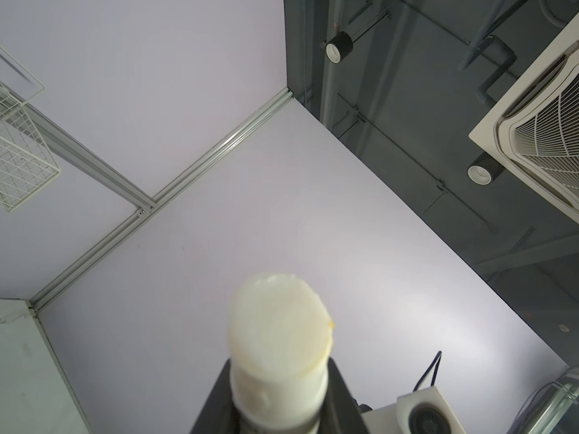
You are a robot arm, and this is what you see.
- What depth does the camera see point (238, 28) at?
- Approx. 0.634 m
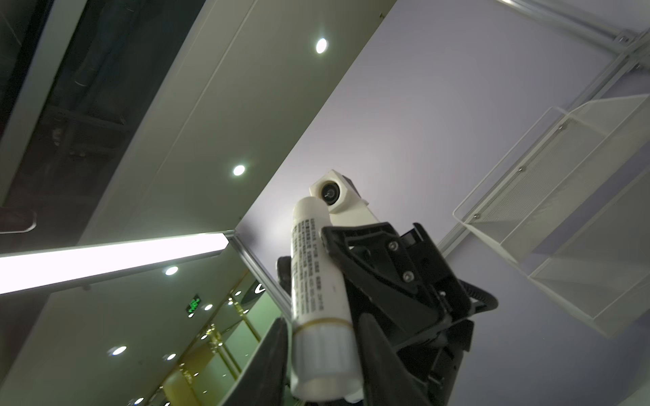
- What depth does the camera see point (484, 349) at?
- Approx. 0.577 m
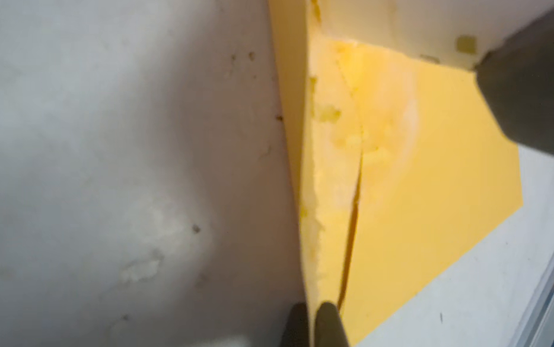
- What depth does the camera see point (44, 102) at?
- Approx. 0.065 m
